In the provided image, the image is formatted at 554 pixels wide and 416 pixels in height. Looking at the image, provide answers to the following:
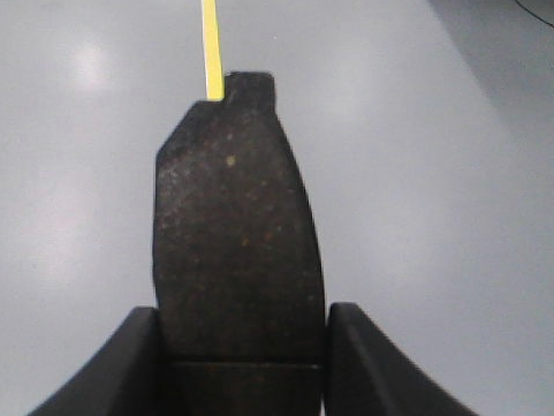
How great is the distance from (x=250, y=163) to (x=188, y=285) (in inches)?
1.16

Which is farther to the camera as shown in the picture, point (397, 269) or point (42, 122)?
point (42, 122)

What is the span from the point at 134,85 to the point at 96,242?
2.067 ft

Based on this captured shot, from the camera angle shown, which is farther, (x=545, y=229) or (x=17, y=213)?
(x=545, y=229)

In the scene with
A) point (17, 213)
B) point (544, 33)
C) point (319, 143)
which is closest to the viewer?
point (17, 213)

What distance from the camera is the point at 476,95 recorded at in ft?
6.69

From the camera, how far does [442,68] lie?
2125 mm

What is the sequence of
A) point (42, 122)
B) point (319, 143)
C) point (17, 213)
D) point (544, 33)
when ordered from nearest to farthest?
point (17, 213) < point (42, 122) < point (319, 143) < point (544, 33)

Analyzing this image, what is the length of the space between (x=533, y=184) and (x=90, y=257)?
1291mm

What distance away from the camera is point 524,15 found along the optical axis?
2.54m

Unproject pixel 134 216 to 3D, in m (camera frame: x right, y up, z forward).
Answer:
(-0.357, -0.020, 1.397)

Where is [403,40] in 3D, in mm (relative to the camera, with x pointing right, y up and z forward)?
(489, 648, 2227)

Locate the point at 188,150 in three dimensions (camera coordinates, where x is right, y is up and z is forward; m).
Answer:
(-0.020, 0.013, 0.124)

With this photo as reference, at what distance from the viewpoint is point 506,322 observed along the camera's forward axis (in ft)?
4.53

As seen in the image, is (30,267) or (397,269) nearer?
(30,267)

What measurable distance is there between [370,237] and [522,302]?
390mm

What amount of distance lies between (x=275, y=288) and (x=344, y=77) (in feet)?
6.37

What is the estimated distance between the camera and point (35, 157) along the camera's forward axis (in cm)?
147.7

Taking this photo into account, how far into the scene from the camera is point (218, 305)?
0.374 feet

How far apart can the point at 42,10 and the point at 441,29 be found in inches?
60.62

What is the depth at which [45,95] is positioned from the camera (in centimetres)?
165.3

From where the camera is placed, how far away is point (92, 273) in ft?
4.15

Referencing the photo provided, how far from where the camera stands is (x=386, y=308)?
134.6 centimetres
